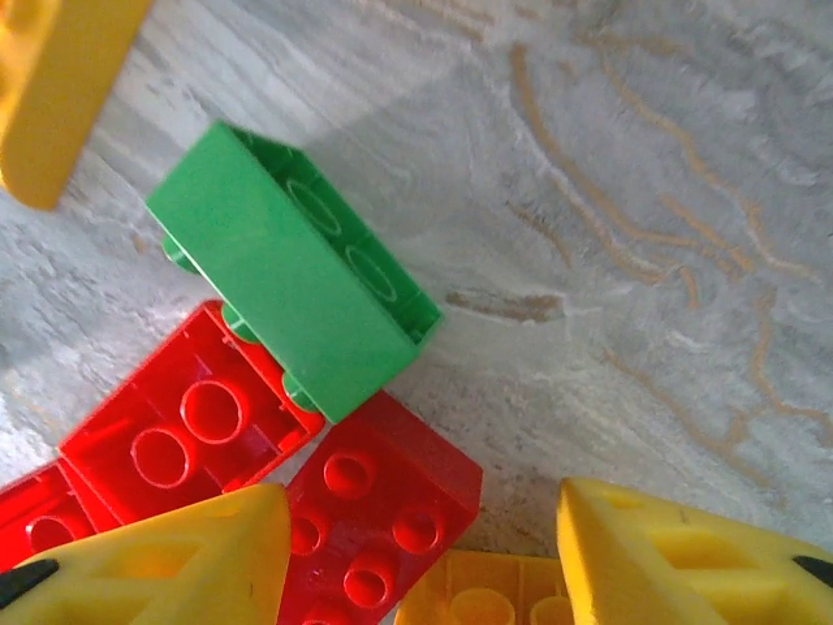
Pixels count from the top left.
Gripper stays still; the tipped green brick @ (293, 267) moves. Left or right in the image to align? Right
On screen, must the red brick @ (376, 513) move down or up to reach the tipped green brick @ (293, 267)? Up
